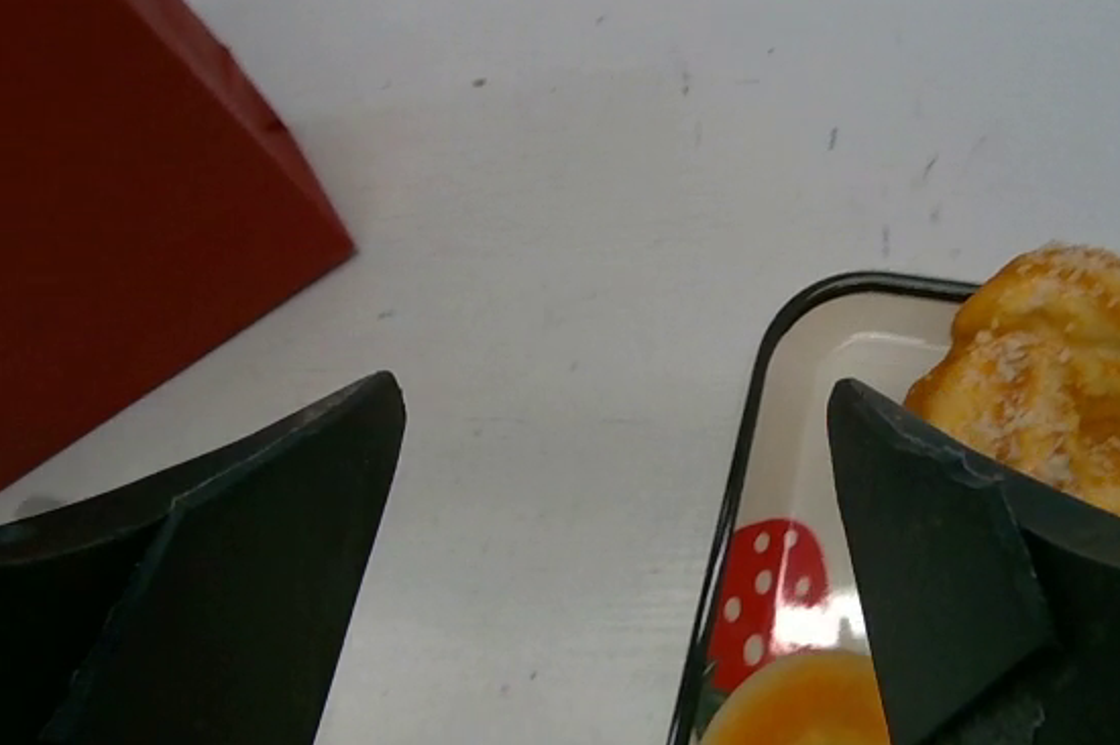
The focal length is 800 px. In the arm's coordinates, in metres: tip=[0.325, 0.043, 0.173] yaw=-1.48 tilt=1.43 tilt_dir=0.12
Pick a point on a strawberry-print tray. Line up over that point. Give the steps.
Strawberry-print tray: pixel (778, 597)
Spot straight below the gripper: (710, 576)
Error right in the picture ≈ 0.023 m
Error up in the picture ≈ -0.006 m
Picture right, in the arm's axes = (cos(yaw), sin(yaw)) = (cos(-1.48), sin(-1.48)) = (0.091, -0.996)
Picture up, in the arm's axes = (-sin(yaw), cos(yaw)) = (0.996, 0.091)
Move = error right · picture right + error up · picture up = 0.023 · (0.091, -0.996) + (-0.006) · (0.996, 0.091) = (-0.004, -0.023) m
New position = tip + move = (0.325, 0.043) + (-0.004, -0.023) = (0.321, 0.020) m
Length of the move = √((-0.004)² + (-0.023)²) = 0.023 m
Already lined up (within 0.02 m)? 0.023 ≥ 0.02, so no
